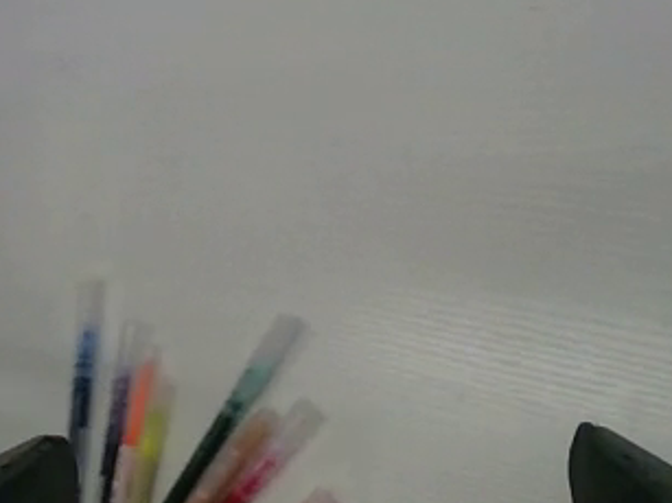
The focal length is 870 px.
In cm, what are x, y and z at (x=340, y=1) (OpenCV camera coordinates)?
(0.2, -12.0, 42.9)

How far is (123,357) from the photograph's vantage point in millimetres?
457

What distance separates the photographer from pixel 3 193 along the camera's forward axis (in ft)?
1.818

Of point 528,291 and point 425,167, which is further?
point 425,167

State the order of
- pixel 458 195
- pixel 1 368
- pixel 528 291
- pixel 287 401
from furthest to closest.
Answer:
pixel 1 368 → pixel 287 401 → pixel 458 195 → pixel 528 291

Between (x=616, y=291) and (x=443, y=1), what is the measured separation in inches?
6.20

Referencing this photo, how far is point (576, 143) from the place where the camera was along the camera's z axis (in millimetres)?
340

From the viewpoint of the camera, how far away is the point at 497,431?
328 mm

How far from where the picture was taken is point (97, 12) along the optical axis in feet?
1.773

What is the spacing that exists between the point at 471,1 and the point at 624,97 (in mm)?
88

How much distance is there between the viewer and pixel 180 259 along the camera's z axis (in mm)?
451

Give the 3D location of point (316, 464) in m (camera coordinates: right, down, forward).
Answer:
(-0.009, 0.093, 0.372)

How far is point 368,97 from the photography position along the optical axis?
405mm

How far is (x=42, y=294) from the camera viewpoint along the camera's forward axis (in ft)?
1.672

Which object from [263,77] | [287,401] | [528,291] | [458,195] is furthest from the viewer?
[263,77]

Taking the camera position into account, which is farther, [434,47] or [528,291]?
[434,47]

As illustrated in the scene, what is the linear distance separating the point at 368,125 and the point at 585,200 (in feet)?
0.367

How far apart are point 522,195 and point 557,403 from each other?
8.5 cm

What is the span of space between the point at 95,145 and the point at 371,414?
0.826 ft

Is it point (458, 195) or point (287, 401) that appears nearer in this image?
point (458, 195)

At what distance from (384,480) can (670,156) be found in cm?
16.8

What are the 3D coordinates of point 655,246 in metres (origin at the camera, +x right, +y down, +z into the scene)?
(0.116, -0.002, 0.312)

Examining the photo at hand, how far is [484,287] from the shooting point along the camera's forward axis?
13.68 inches
